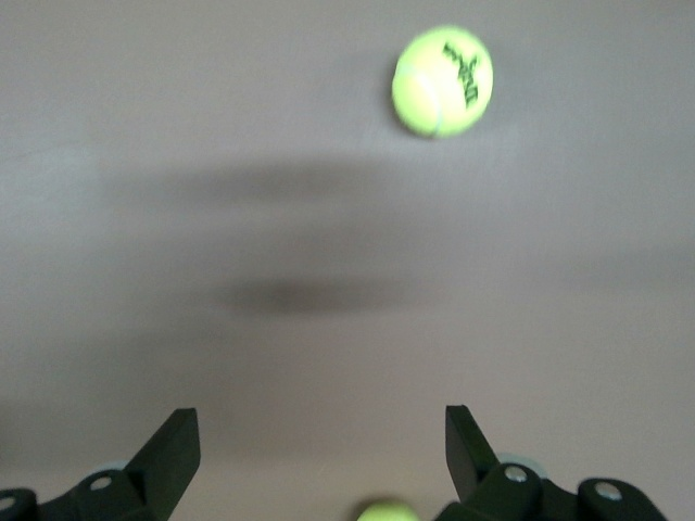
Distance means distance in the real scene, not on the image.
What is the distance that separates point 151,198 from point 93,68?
0.351ft

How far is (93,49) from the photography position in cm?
32.4

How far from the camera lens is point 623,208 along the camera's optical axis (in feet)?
1.11

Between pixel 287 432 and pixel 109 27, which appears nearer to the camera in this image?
pixel 109 27

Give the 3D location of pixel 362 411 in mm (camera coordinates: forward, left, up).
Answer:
(390, -11, -139)

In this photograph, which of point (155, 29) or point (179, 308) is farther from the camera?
point (179, 308)

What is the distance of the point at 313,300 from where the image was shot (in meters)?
0.37

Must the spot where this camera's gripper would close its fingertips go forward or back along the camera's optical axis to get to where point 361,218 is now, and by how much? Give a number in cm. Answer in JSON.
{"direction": "forward", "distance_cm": 18.4}

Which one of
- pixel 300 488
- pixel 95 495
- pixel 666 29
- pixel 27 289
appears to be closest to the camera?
pixel 95 495

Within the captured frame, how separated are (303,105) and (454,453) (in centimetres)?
27.6

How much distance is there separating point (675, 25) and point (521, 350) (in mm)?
274

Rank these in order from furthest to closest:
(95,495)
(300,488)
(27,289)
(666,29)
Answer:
(300,488)
(27,289)
(666,29)
(95,495)

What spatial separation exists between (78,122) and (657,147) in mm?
461

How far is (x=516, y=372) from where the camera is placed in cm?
37.6

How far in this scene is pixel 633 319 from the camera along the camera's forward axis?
1.182 ft

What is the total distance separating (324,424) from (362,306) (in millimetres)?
123

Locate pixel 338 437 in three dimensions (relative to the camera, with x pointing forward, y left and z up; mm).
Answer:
(398, 11, -167)

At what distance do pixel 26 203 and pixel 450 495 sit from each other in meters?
0.47

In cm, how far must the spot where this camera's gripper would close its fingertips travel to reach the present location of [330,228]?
20.6

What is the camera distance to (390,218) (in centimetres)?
34.7

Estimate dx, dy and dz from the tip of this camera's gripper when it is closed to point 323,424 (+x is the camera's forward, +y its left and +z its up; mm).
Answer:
(231, 15, -94)

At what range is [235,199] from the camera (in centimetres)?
34.7

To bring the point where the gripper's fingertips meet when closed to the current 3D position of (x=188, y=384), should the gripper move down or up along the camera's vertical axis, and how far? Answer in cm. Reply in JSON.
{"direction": "down", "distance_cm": 5.4}

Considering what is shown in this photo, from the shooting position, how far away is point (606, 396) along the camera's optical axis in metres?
0.38

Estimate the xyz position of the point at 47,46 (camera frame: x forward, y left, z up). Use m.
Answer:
(0.325, 0.236, 0.169)

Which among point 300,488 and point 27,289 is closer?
point 27,289

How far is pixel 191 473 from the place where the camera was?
14.4 centimetres
